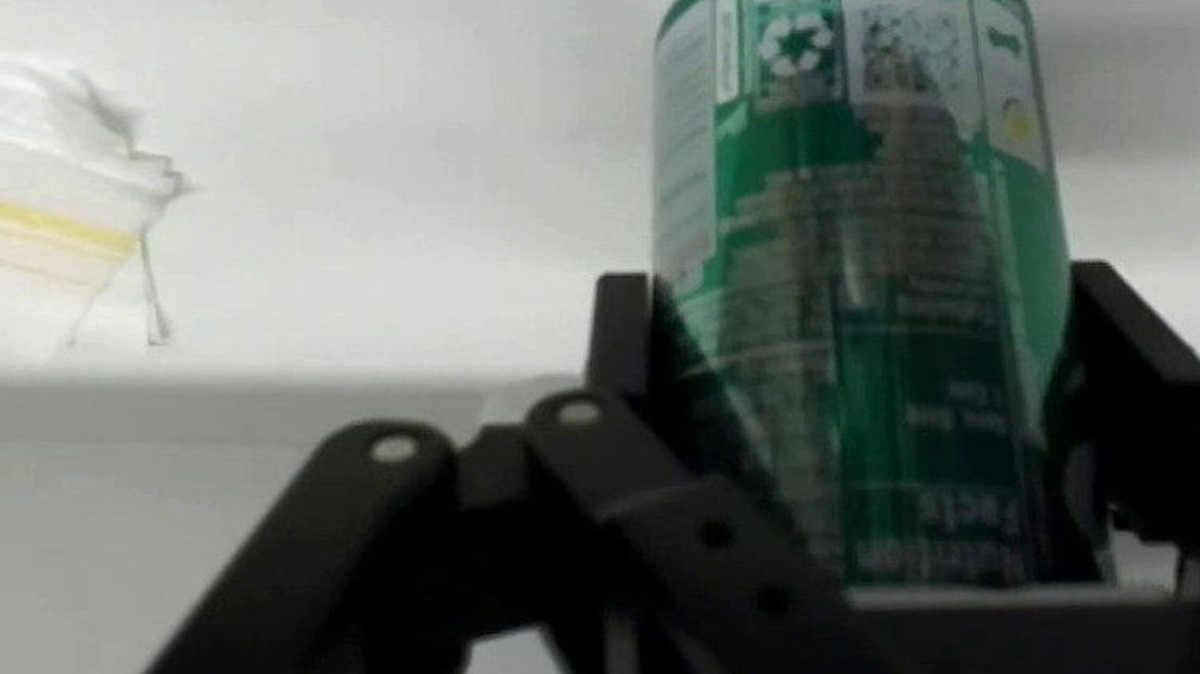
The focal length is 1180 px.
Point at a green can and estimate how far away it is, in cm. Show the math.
Location: (859, 207)
Edge pixels: (658, 278), (1063, 238)
Size in pixels = √((1063 − 658)² + (278 − 238)²) = 407 px
True size ≈ 5.2 cm
Distance = focal length × true size ÷ size in pixels = 1180 × 5.2 ÷ 407 = 15.1 cm
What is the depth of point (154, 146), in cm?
24.5
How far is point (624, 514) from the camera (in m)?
0.10
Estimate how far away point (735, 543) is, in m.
0.09
